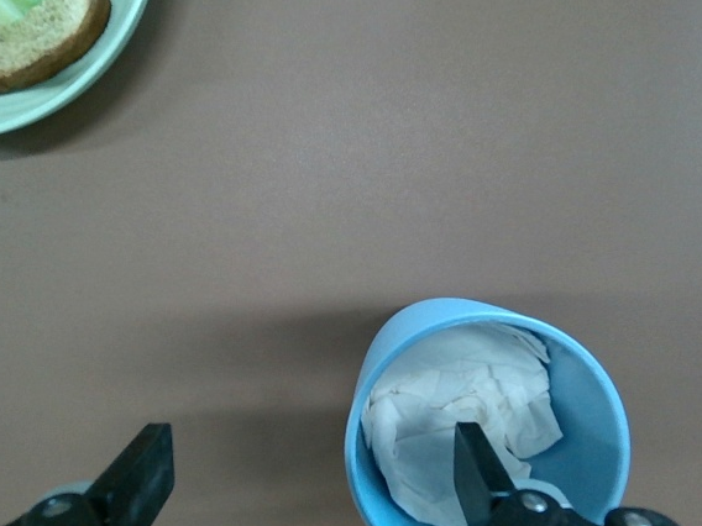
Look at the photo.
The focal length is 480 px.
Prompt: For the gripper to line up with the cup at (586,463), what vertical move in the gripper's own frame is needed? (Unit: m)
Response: 0.005 meters down.

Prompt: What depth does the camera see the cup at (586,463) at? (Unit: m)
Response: About 0.154 meters.

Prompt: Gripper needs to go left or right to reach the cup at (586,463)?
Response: Right.

